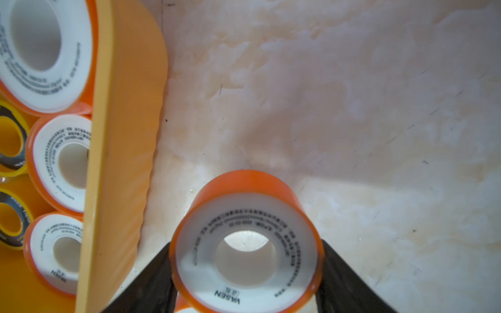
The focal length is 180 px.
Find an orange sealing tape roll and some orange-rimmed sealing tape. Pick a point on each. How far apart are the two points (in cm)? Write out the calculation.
Orange sealing tape roll: at (60, 136), depth: about 12.3 cm
Orange-rimmed sealing tape: at (53, 236), depth: about 13.8 cm
Difference in the image plane: about 7.5 cm
Depth difference = 13.8 - 12.3 = 1.5 cm
Distance = sqrt(difference in the image plane^2 + depth difference^2) = sqrt(7.5^2 + 1.5^2) = 7.6 cm
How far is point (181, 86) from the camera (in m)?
0.131
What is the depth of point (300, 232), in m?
0.085
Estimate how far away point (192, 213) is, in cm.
8.2
